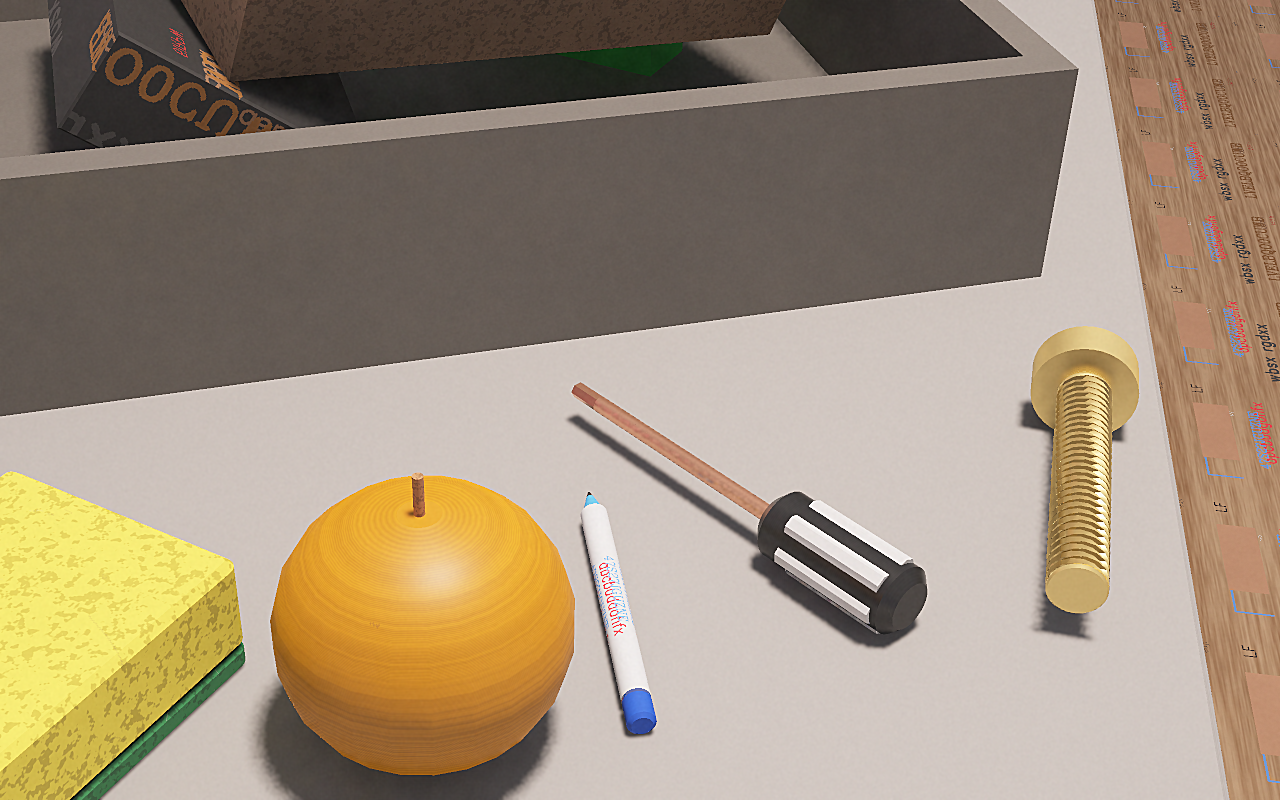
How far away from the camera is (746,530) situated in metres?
0.485

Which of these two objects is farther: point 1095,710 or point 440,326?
point 440,326

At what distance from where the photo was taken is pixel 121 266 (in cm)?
50.3

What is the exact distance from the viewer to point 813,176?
553mm

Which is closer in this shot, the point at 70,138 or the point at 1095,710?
the point at 1095,710

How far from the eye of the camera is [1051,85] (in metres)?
0.560

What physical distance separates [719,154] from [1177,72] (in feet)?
7.825

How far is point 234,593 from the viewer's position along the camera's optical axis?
0.422 m

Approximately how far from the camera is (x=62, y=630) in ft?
1.301

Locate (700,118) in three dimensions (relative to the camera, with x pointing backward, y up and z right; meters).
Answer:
(-0.530, 0.083, 0.018)

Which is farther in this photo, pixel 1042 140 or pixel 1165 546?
pixel 1042 140

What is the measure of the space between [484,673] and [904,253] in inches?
10.18

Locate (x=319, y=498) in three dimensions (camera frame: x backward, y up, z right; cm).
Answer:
(-49.1, -2.7, -8.7)

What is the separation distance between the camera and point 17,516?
429 mm

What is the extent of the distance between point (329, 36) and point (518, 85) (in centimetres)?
15.0

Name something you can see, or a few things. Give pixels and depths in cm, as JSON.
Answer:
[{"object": "screwdriver", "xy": [804, 537], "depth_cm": 45.4}, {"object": "pen", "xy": [617, 619], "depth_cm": 44.3}]

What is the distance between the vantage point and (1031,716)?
1.409 feet

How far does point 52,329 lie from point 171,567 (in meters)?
0.123
